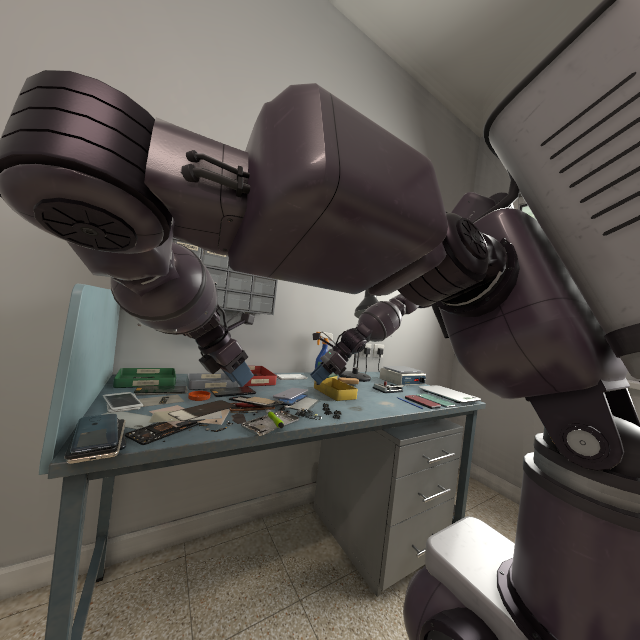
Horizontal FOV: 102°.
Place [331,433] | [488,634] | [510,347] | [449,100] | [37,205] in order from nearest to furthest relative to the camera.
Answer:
[37,205] → [510,347] → [488,634] → [331,433] → [449,100]

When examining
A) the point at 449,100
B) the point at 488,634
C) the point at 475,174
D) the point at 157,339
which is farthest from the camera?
the point at 475,174

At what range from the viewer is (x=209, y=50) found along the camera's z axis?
1.03 metres

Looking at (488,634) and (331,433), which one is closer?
(488,634)

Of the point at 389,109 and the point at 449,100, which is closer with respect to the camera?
the point at 389,109

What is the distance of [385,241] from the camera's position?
22.1cm

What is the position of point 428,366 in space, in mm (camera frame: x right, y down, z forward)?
(803, 344, 1899)

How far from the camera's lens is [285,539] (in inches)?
45.58

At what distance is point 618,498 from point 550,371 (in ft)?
0.56

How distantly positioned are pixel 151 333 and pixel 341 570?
3.997 ft

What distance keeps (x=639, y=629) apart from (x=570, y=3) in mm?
2187

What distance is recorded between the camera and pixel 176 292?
1.097ft

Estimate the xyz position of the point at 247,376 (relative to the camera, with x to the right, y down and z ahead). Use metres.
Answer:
(-0.168, 0.131, 0.595)

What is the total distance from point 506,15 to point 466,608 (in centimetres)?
225.2

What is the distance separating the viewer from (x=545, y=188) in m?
0.34

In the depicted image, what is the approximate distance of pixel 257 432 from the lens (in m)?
0.60

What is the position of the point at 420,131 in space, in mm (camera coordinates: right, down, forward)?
(664, -1246, 1695)

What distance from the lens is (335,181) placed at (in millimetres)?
167

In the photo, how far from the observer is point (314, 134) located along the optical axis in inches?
6.70

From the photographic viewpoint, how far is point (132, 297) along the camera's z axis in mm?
322

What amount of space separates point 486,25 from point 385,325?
1714 millimetres

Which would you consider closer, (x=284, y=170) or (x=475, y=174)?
(x=284, y=170)

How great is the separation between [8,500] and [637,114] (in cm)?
165.2
